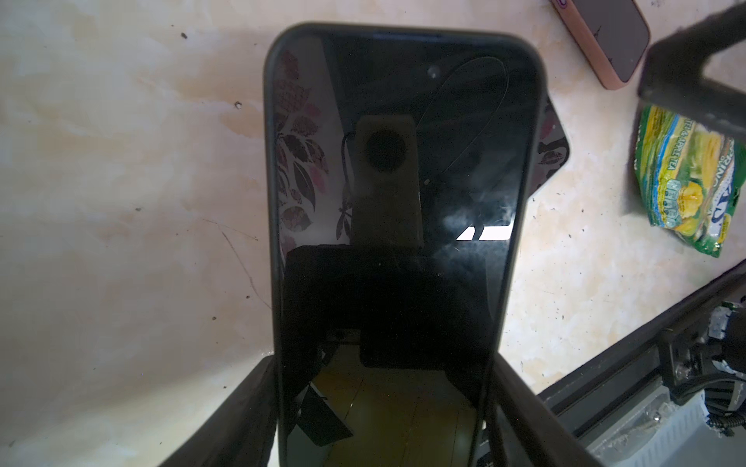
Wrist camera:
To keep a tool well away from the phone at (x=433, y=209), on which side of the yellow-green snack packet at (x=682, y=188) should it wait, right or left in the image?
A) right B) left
A)
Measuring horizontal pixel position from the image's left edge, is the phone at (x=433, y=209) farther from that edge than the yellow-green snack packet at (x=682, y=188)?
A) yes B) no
B)
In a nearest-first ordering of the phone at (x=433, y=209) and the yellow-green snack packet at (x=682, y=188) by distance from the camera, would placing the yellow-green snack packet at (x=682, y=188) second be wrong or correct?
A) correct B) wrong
A)
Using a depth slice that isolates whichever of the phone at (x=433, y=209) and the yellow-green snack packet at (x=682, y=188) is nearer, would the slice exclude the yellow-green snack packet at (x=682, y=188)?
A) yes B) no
A)
